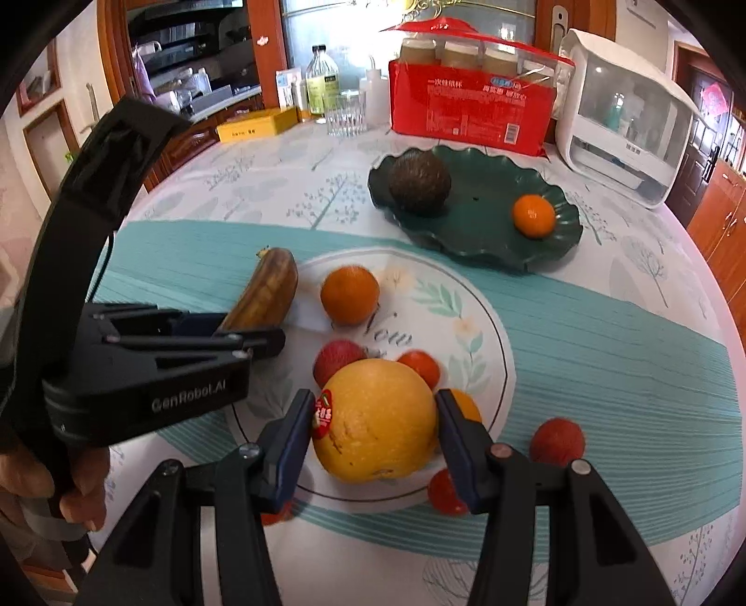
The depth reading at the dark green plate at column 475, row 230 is 0.252 metres.
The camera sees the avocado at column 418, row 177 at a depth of 0.234 metres.
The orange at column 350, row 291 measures 0.039 metres across.
